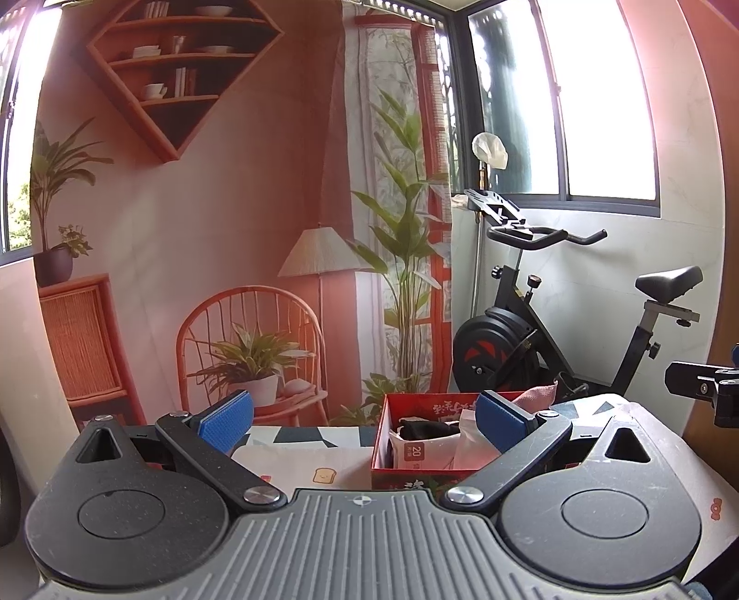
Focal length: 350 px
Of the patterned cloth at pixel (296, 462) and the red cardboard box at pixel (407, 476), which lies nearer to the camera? the red cardboard box
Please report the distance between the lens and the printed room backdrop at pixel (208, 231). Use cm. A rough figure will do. 78 centimetres
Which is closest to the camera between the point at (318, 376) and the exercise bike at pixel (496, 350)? the point at (318, 376)
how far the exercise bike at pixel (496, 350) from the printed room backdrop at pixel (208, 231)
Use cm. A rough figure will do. 121 centimetres
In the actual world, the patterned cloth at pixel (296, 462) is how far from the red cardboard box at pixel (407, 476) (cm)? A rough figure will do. 31 centimetres
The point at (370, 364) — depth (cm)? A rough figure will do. 112 centimetres
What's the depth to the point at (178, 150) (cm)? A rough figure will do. 69 centimetres
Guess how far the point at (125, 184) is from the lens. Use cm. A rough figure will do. 64 centimetres
